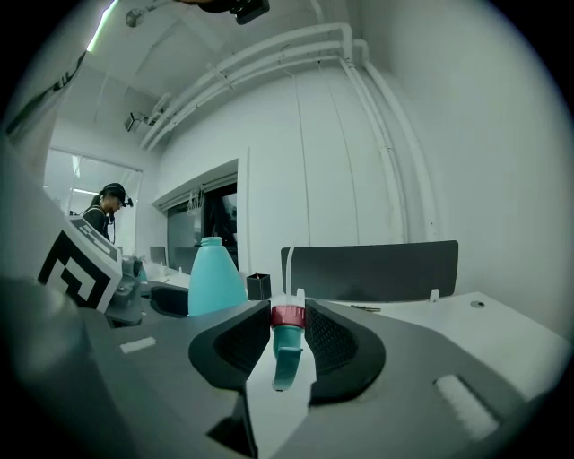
**Pick the nearer of the spot at pixel (221, 232) and the spot at pixel (203, 180).**
Should be the spot at pixel (203, 180).

**Depth difference? the spot at pixel (222, 231) vs. the spot at pixel (322, 291). No need to be exact.**
Estimated 38 inches.

**Which has the lower depth value, the spot at pixel (277, 336) or the spot at pixel (299, 114)?**
The spot at pixel (277, 336), by the look of it.

